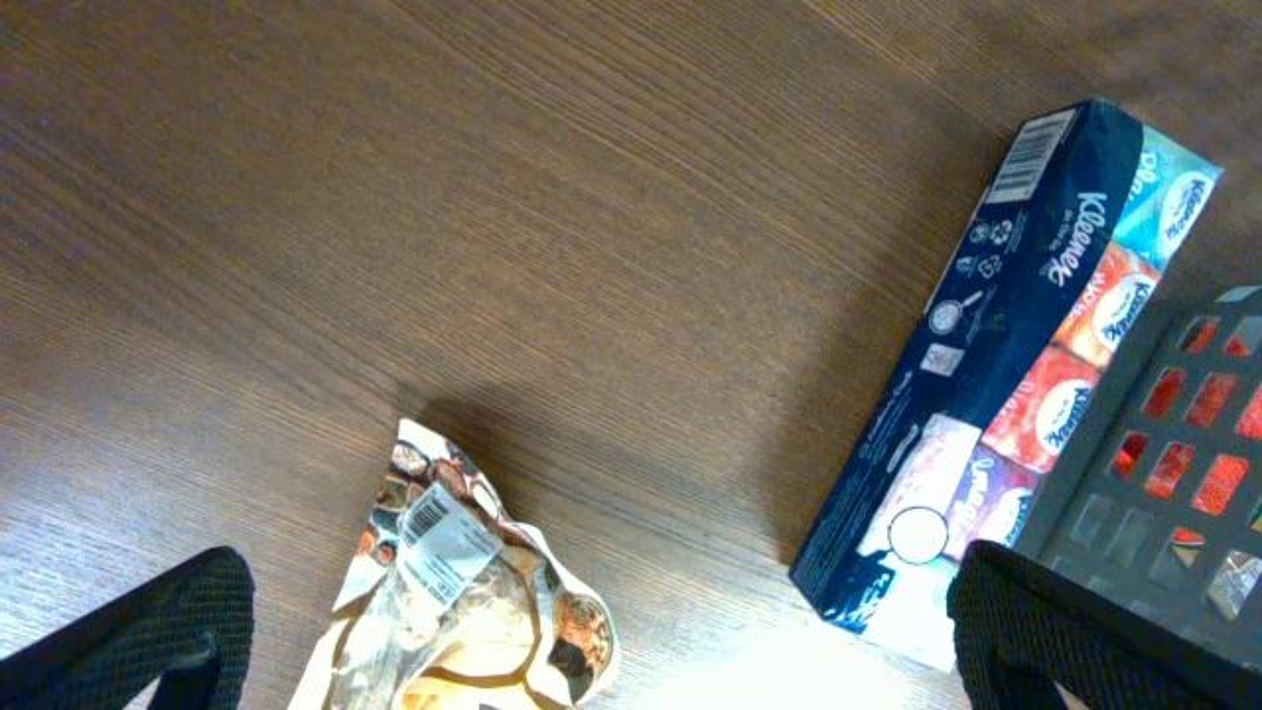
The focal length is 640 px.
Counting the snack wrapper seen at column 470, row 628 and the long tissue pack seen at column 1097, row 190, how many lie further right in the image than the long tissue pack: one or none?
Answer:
none
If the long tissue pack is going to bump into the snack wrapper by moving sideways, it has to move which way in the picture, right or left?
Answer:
left
